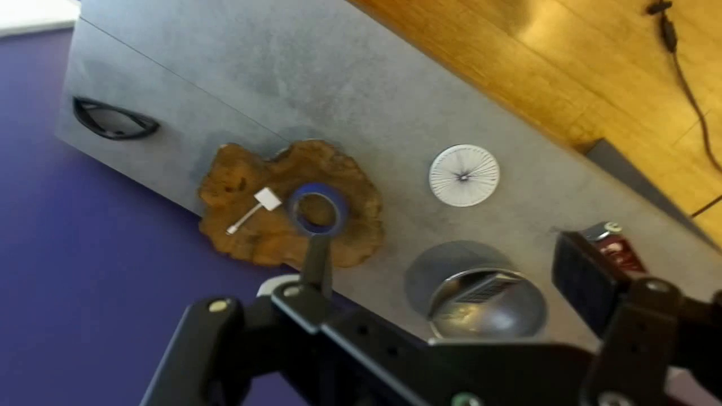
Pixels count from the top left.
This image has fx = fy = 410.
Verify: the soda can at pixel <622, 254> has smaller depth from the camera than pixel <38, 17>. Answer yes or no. yes
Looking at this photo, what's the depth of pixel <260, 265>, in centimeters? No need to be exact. 76
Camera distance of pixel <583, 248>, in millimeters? 140
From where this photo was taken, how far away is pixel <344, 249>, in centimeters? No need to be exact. 72
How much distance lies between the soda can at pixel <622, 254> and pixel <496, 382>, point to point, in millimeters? 690
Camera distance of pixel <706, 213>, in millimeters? 1463
